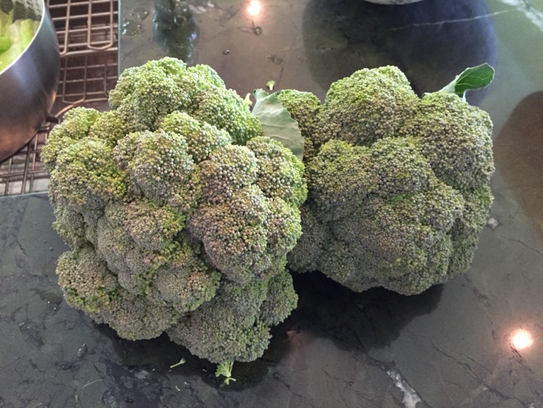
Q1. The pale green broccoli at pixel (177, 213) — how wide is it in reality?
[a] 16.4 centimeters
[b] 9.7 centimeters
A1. [a]

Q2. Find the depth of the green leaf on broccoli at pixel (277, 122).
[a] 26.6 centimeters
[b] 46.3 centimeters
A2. [b]

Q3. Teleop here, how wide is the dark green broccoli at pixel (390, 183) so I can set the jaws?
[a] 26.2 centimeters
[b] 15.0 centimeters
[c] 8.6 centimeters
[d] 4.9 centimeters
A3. [b]

